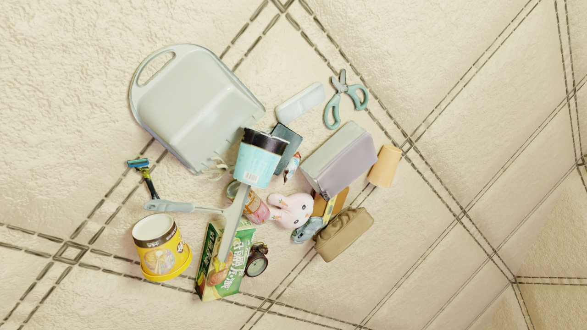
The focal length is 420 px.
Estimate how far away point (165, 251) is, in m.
0.900
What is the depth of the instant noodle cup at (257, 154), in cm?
93.8
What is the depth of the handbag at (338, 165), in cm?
115.3
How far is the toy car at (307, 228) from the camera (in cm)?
126.8
